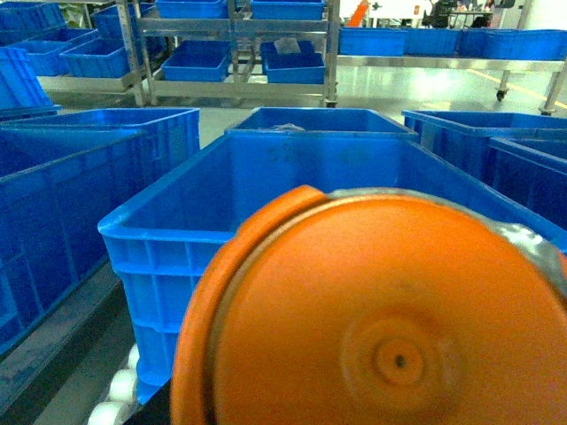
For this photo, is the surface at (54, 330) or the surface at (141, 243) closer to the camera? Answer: the surface at (141, 243)
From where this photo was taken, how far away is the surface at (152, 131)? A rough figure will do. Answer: about 73 centimeters
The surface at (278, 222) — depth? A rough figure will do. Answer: about 9 centimeters
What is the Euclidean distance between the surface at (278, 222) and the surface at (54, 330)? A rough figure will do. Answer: about 36 centimeters
